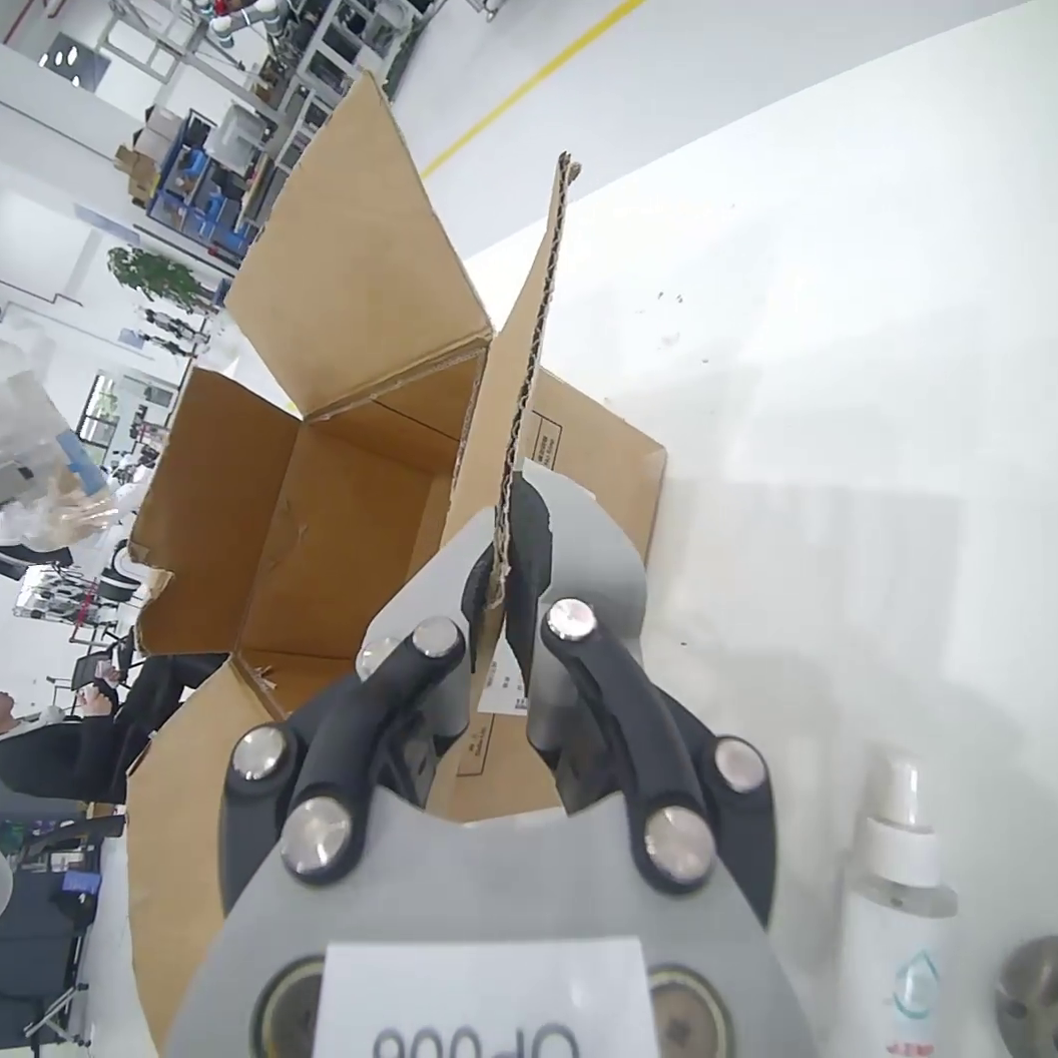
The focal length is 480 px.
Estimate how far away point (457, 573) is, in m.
0.103
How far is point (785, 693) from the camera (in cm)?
23.6
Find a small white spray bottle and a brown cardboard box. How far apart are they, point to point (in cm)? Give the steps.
Small white spray bottle: pixel (899, 909), depth ≈ 16.1 cm
Brown cardboard box: pixel (280, 527), depth ≈ 39.6 cm
Gap in the image plane ≈ 36.0 cm
Depth gap = 39.6 − 16.1 = 23.5 cm
Distance = √(gap in the image plane² + depth gap²) = √(36.0² + 23.5²) = 43.0 cm
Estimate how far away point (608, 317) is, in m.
0.410
